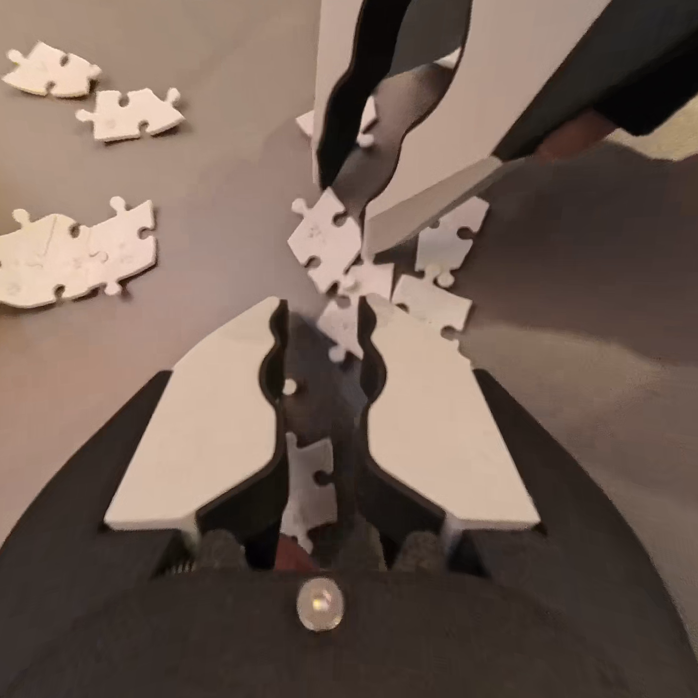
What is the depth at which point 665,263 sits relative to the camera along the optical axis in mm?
146

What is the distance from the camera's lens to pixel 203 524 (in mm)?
63

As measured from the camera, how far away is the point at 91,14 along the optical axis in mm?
168

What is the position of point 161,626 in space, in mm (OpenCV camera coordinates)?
(-23, 33, 47)

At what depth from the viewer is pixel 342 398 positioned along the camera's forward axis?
0.144 meters

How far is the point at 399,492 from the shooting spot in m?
0.068

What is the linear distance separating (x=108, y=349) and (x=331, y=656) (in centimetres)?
14.4

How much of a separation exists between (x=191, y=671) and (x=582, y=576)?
0.053 m

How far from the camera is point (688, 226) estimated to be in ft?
0.484

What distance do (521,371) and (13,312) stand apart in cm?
20.1

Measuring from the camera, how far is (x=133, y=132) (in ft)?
0.518

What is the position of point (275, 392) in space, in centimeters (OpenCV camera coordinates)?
(-2.0, 1.1, 10.5)

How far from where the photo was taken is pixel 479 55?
0.080 meters

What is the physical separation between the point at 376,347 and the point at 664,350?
0.110m

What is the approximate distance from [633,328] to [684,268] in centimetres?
2.9

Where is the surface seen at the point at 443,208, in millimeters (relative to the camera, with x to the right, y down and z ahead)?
(26, -39, 109)

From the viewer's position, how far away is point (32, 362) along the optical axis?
0.491 ft

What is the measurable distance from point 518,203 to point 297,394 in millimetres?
110
